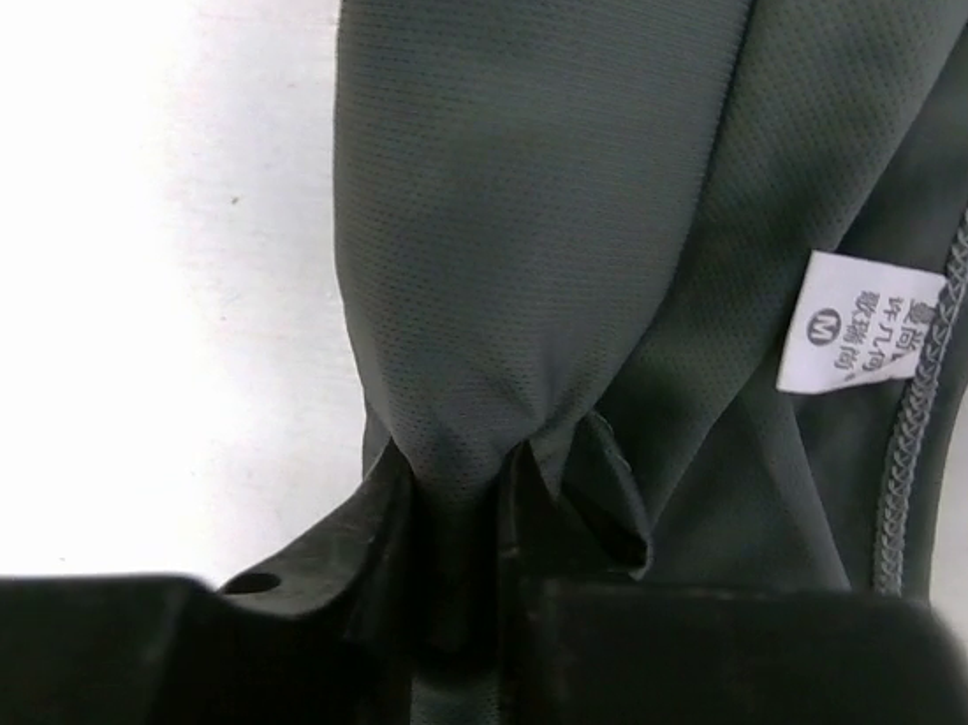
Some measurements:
the white label near [863, 321] offset from the gripper tips along pointing direction: 0.7 centimeters.
the white label near [863, 321] horizontal offset from tool tip: 7.4 centimeters to the right.
